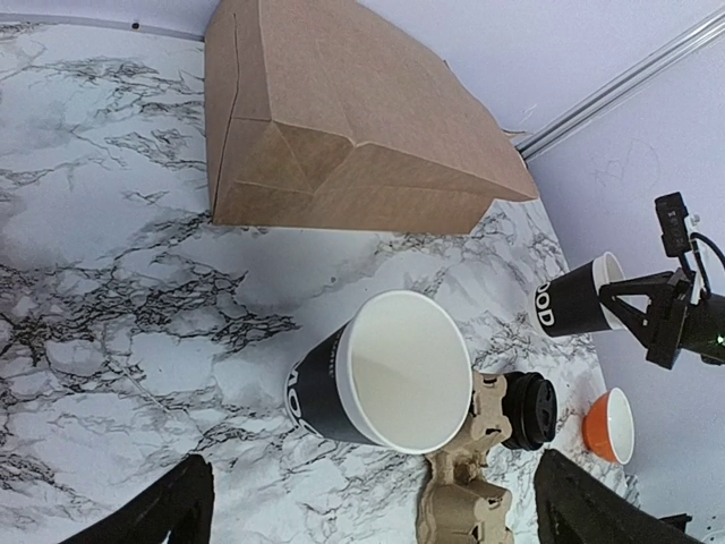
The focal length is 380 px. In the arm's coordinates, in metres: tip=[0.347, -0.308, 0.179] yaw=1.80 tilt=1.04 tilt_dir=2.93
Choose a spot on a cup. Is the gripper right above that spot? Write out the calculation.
Cup: pixel (389, 382)
Where the gripper would land: (221, 460)
Offset right in the image ≈ 0.092 m
Offset up in the image ≈ 0.056 m
Image right, in the arm's axes = (cos(yaw), sin(yaw)) = (cos(1.80), sin(1.80)) = (-0.227, 0.974)
Image up, in the arm's axes = (-sin(yaw), cos(yaw)) = (-0.974, -0.227)
Move = offset right × image right + offset up × image up = 0.092 × (-0.227, 0.974) + 0.056 × (-0.974, -0.227) = (-0.075, 0.077) m
New position = tip + move = (0.347, -0.308) + (-0.075, 0.077) = (0.272, -0.231) m
Length of the move = √((-0.075)² + 0.077²) = 0.107 m
Lined up (within 0.02 m)? 0.107 ≥ 0.02, so no
